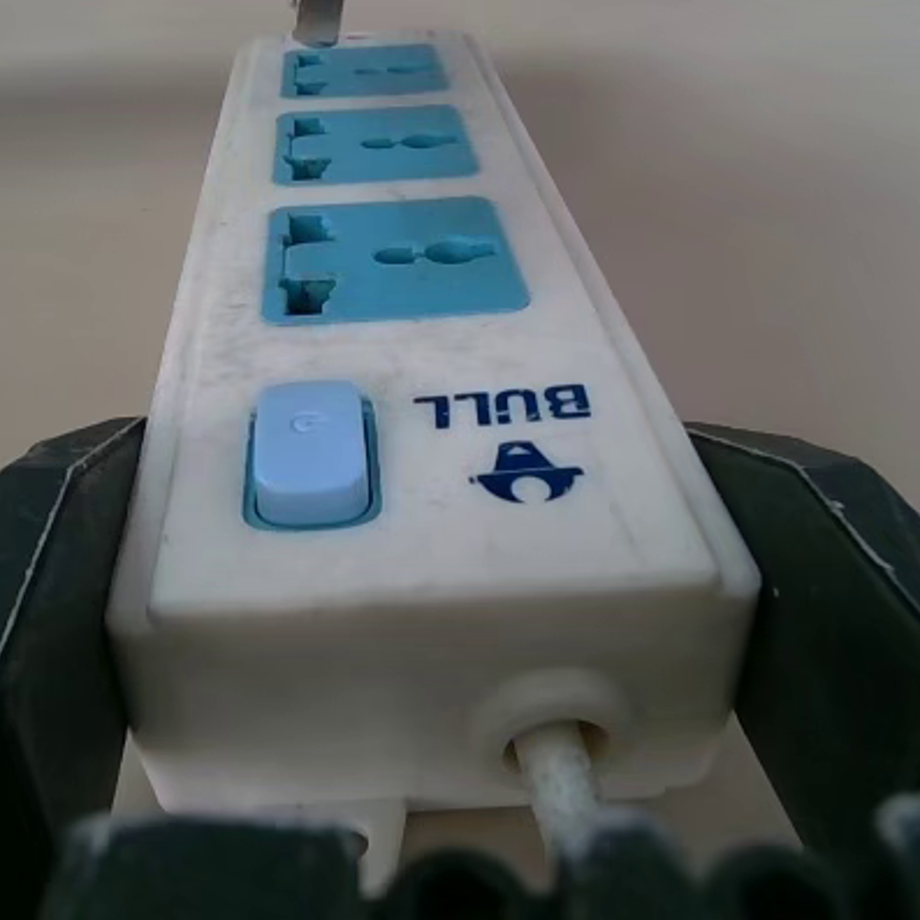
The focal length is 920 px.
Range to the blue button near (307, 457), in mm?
81 mm
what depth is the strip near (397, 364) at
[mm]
97 mm
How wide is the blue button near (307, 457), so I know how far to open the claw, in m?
0.012 m
